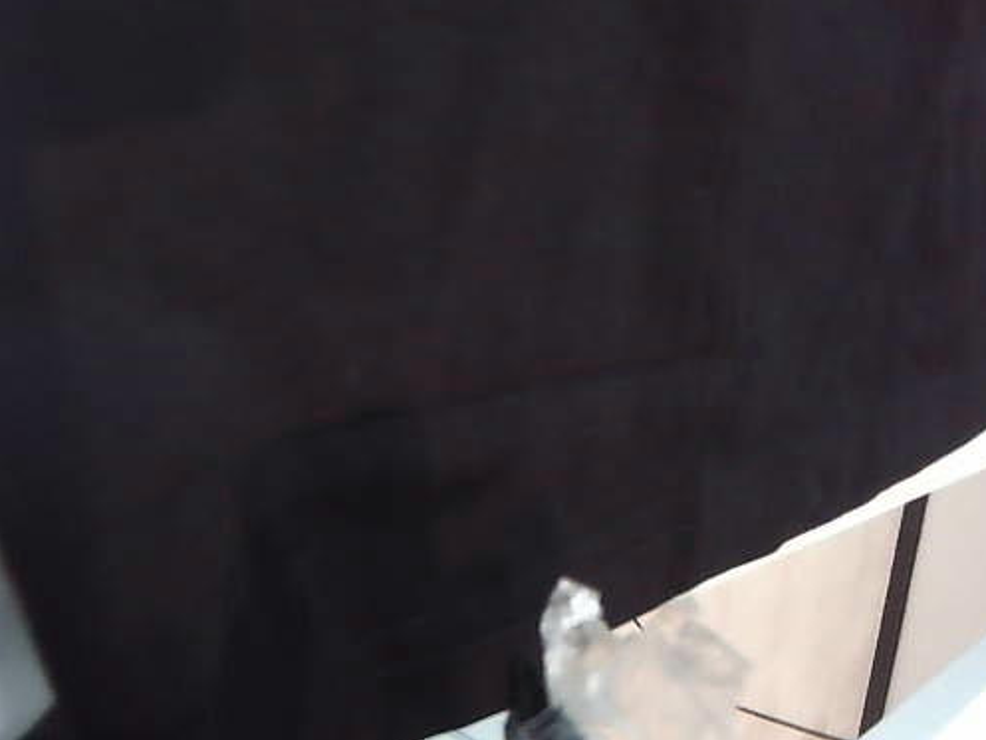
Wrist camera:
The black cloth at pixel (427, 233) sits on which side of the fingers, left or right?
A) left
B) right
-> B
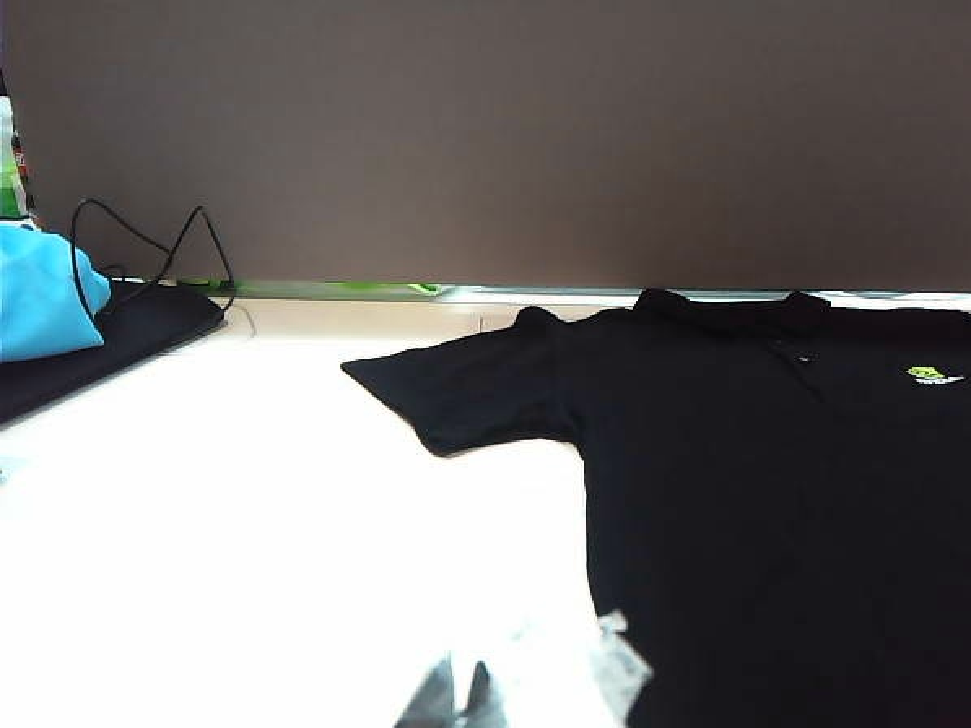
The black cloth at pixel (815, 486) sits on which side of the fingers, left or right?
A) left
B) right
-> B
